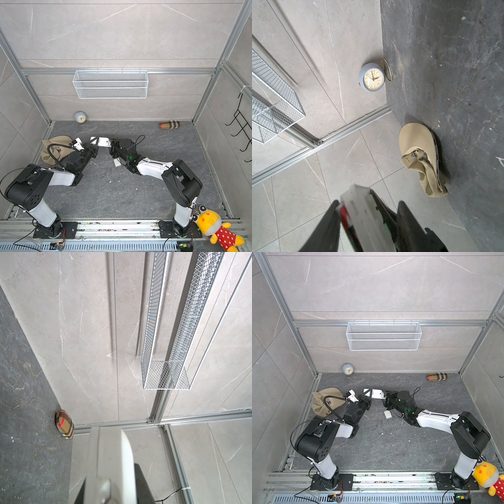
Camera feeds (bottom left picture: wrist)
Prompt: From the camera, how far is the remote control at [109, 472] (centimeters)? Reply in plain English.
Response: The camera sees the remote control at [109, 472] at a depth of 6.0 centimeters.

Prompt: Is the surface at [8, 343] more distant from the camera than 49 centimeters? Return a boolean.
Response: False

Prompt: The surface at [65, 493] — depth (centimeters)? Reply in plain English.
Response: From the viewpoint of this photo, the surface at [65, 493] is 62.1 centimeters away.

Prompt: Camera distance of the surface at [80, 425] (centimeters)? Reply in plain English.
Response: The distance from the camera to the surface at [80, 425] is 85.3 centimeters.

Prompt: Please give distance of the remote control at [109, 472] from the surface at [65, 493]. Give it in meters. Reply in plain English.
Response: The distance from the remote control at [109, 472] to the surface at [65, 493] is 0.706 meters.

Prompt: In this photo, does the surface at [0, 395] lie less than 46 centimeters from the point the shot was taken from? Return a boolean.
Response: True

